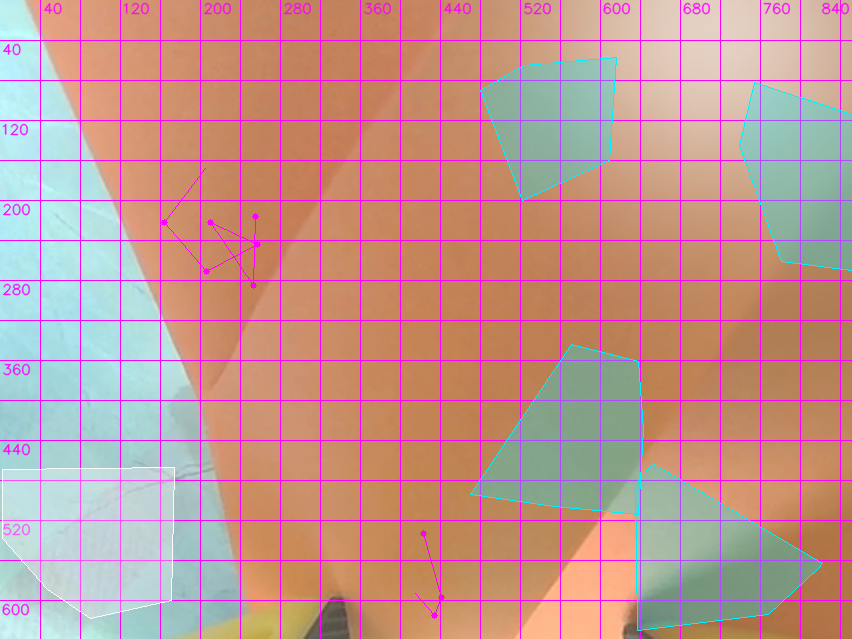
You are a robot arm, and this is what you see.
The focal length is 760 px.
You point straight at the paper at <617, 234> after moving 8 millimetres right and 56 millimetres up.
